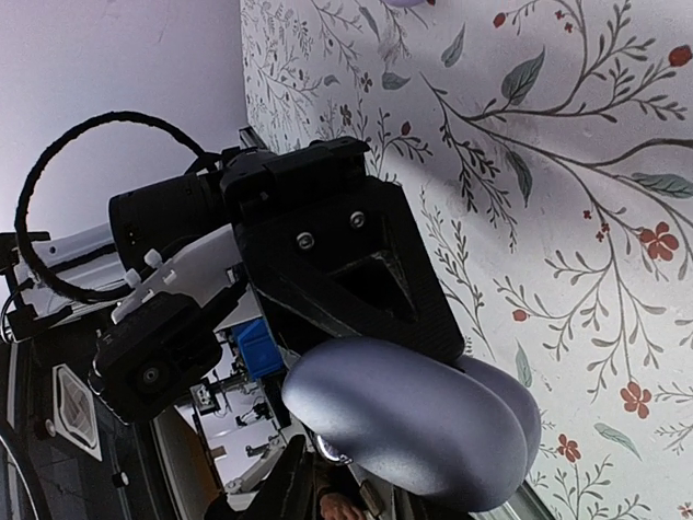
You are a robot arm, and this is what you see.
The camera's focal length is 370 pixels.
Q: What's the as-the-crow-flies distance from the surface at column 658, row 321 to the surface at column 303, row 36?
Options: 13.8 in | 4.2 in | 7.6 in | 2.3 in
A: 13.8 in
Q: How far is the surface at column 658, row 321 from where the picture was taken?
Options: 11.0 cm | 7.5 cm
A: 11.0 cm
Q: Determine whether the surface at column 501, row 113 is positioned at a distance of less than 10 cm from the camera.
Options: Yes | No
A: No
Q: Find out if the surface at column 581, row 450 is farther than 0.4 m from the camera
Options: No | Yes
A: No
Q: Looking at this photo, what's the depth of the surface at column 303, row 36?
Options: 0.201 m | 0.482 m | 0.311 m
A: 0.311 m
